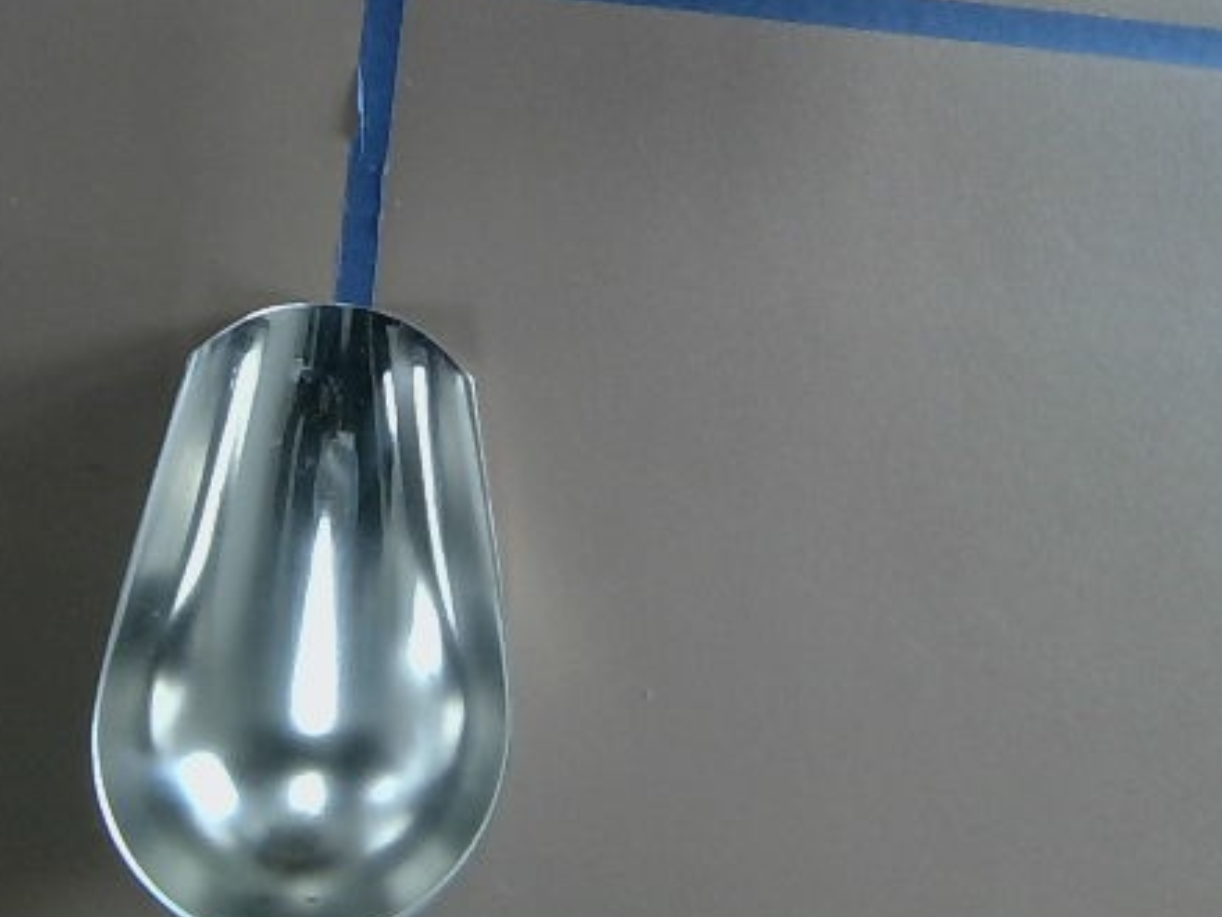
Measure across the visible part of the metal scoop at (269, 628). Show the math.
Real span ≈ 9.3 cm
Endpoints: (115, 628), (501, 628)
Span in pixels = 501 - 115 = 386 px
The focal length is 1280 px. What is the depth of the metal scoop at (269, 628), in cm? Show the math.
Depth = focal length × real span / span in pixels = 1280 × 9.3 / 386 = 30.8 cm
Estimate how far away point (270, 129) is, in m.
0.331
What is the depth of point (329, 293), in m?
0.334
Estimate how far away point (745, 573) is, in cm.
34.3
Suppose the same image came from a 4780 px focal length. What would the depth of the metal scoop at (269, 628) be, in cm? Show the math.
Depth = focal length × real span / span in pixels = 4780 × 9.3 / 386 = 115.2 cm
